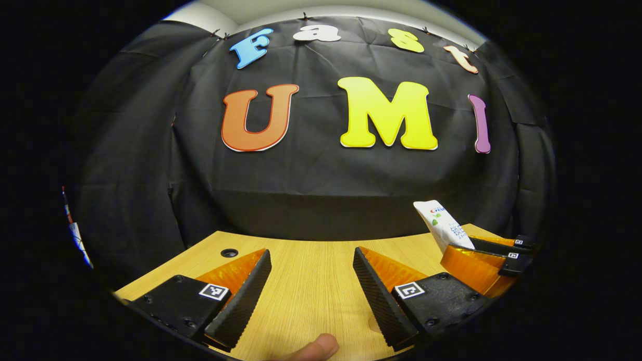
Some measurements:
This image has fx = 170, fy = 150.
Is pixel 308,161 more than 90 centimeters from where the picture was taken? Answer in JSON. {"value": false}
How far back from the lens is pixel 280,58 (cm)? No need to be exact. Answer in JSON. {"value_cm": 49}
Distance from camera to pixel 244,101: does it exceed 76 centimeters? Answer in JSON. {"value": false}
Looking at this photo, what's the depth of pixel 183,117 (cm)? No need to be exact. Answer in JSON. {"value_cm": 44}
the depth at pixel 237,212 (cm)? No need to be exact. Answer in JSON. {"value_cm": 50}
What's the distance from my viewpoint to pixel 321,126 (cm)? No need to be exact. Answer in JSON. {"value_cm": 50}
